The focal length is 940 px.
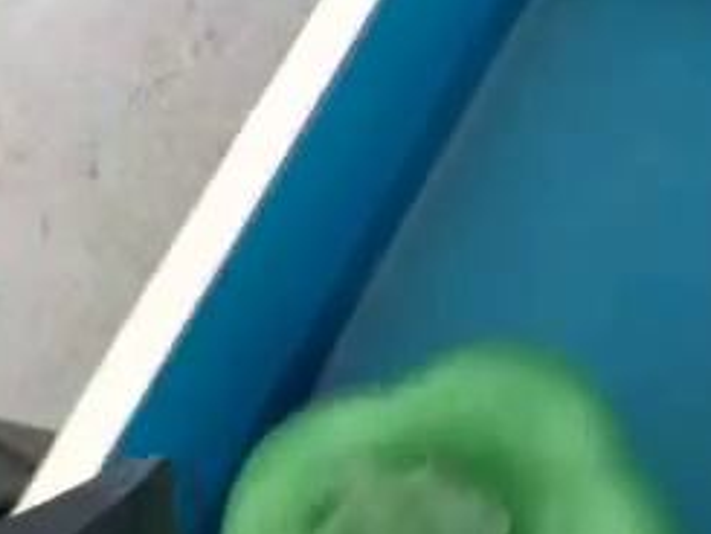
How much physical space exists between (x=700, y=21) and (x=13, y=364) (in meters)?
1.065

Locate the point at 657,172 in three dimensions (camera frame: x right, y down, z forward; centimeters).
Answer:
(7.4, -2.3, 22.6)

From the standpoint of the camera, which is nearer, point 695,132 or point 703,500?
point 703,500

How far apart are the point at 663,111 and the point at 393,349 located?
0.291 ft

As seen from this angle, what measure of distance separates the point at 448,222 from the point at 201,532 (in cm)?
9.3

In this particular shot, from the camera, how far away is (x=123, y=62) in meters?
1.242

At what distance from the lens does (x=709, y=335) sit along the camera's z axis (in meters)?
0.213

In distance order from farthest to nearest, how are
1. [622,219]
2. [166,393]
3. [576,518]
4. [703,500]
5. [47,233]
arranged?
[47,233] → [622,219] → [703,500] → [166,393] → [576,518]

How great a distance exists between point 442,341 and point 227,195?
67 mm

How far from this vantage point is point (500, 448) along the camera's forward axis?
141 mm

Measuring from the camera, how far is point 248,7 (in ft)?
4.023

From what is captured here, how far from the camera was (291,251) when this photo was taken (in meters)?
0.186

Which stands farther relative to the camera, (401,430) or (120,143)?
(120,143)

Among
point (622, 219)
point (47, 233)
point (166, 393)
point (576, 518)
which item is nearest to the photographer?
point (576, 518)

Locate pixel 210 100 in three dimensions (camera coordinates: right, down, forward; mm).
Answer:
(-176, -204, 1203)

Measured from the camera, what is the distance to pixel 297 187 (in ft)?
0.573

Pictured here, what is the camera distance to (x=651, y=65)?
23.4cm

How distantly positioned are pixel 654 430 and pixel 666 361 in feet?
0.054

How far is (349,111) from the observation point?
0.181m

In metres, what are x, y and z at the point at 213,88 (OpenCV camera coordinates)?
(-0.173, -0.219, 1.206)

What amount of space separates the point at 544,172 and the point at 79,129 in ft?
3.545

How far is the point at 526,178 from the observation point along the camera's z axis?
23.1cm

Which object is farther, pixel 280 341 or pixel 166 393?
pixel 280 341
